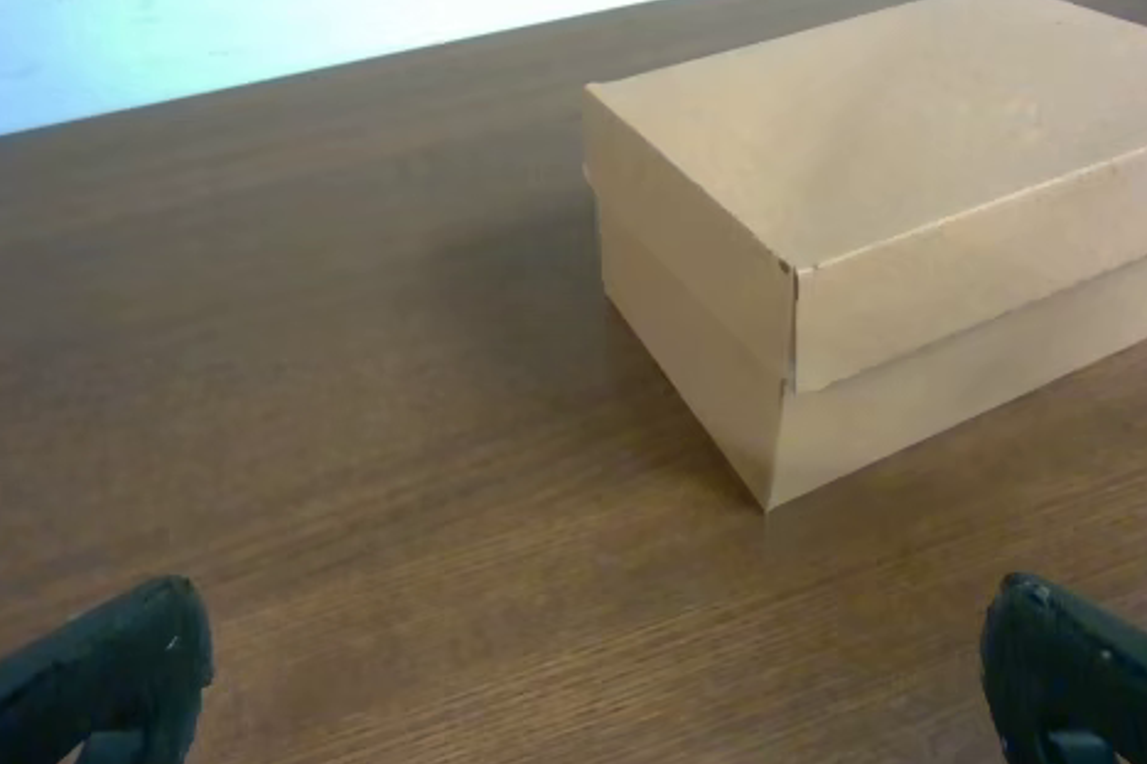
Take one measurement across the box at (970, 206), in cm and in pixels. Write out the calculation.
True size ≈ 16.0 cm
Opposite edges: (917, 3), (1019, 395)
Size in the image = √((1019 − 917)² + (395 − 3)²) = 405 px
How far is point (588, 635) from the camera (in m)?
0.246
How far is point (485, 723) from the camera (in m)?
0.228
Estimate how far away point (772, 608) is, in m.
0.248
